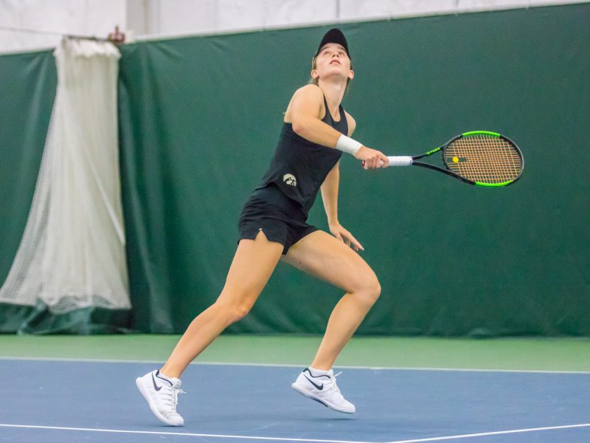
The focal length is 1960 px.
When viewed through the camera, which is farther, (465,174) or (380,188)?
(380,188)

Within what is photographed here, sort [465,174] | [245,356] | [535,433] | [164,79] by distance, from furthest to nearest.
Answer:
[164,79] > [245,356] > [465,174] > [535,433]

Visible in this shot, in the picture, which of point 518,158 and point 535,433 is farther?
point 518,158

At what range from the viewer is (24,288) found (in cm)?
1697

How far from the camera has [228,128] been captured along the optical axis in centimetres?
1669

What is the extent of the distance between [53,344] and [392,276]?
8.91 feet

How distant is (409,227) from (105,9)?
242 inches

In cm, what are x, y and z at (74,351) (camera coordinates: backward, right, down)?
(-1407, -159, 93)

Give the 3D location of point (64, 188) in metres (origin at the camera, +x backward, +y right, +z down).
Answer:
(-16.62, -1.96, -0.28)

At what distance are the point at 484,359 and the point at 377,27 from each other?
13.4 ft

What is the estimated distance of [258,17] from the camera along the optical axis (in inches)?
753

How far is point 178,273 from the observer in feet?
55.7

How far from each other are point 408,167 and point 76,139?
2.98 metres

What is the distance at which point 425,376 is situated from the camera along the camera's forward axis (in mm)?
10714

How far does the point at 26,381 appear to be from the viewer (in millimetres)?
10619

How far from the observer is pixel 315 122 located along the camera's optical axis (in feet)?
24.5

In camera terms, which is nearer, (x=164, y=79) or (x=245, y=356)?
(x=245, y=356)

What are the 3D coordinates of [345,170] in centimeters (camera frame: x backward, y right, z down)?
(-1571, 41, -41)

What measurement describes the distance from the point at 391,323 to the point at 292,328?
969mm

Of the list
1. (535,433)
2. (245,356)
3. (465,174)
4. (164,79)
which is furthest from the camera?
(164,79)

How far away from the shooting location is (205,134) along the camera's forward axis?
55.4 ft

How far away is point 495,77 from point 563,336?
6.76 ft

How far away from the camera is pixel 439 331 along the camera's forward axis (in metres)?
15.3
